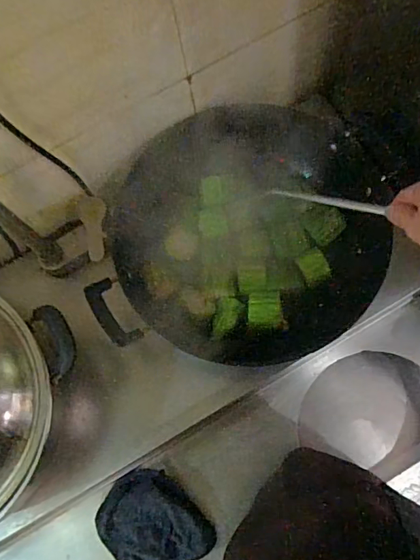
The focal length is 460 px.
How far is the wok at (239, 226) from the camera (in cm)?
71.1
